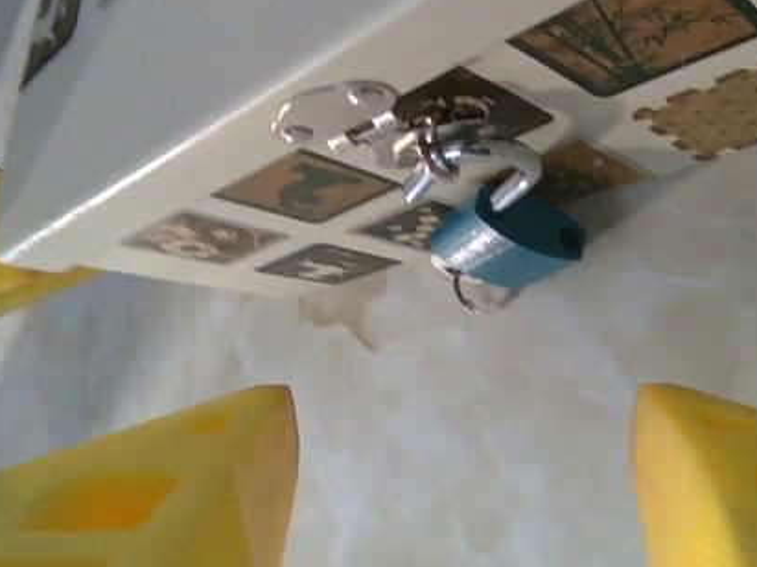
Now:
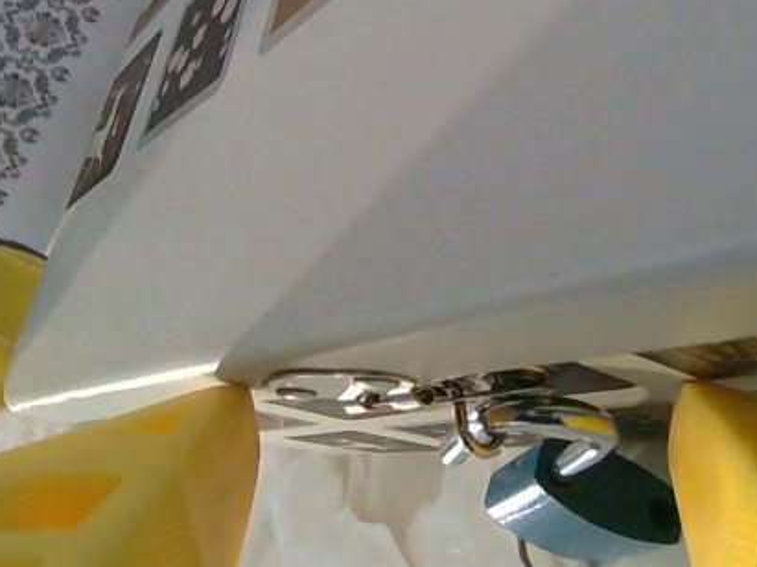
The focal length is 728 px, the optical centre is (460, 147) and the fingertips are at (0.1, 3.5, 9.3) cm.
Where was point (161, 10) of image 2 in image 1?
out of view
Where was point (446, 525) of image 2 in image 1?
[395, 306]
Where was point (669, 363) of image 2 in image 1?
[578, 79]
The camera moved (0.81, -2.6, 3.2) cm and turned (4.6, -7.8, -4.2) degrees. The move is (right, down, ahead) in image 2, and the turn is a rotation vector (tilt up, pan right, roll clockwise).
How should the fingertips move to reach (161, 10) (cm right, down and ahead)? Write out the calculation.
In image 1: out of view, so can't triangulate
Estimated depth ≈ 19.2 cm
Right of the camera = (x - centre x) × depth / focal length = (161 - 460) × 19.2 / 728 = -7.9 cm
Down from the camera = (y - centre y) × depth / focal length = (10 - 147) × 19.2 / 728 = -3.6 cm
From the fingertips = (right, down, depth) - fingertips = (-7.9, -3.6, 19.2) - (0.1, 3.5, 9.3) = (-8.0, -7.1, 9.9) cm
Between the fingers? no
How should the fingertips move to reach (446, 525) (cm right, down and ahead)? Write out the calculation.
In image 1: (395, 306)
Lens distortion: small
Without the rotation = (395, 306) rotated by (-4.6, 7.8, 4.2) degrees = (480, 366)
Parallax in y = 366 - 525 = -159 px
Pixels from centre = 366 - 147 = 219 px
Depth = (focal length × move down - pixels from centre × move ahead) / parallax = (728 × (-2.6) - 219 × 3.2) / (-159) = (-1892.8 - 700.8) / (-159) = -2593.6 / (-159) = 16.3 cm
Right of the camera = (x - centre x) × depth / focal length = (446 - 460) × 16.3 / 728 = -0.3 cm
Down from the camera = (y - centre y) × depth / focal length = (525 - 147) × 16.3 / 728 = 8.5 cm
From the fingertips = (right, down, depth) - fingertips = (-0.3, 8.5, 16.3) - (0.1, 3.5, 9.3) = (-0.4, 5.0, 7.0) cm
Between the fingers? no
